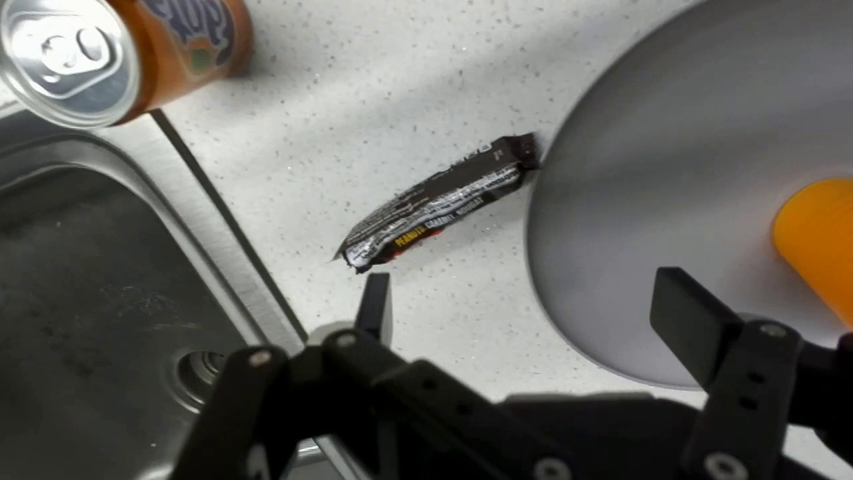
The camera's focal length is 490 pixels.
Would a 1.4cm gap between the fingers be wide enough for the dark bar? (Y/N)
N
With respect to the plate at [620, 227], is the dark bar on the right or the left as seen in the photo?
left
